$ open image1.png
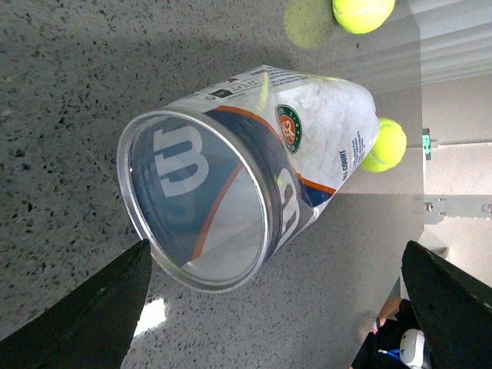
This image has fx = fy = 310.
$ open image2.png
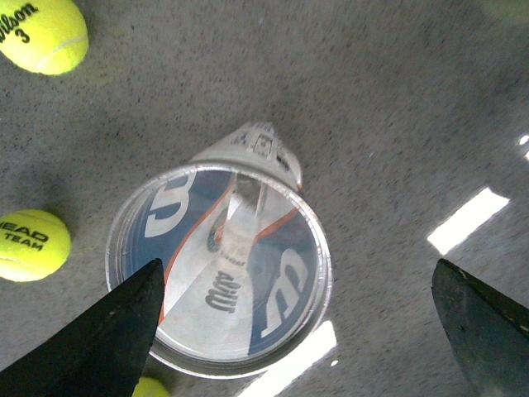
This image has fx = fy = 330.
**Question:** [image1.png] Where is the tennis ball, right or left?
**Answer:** right

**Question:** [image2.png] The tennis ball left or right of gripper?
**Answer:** left

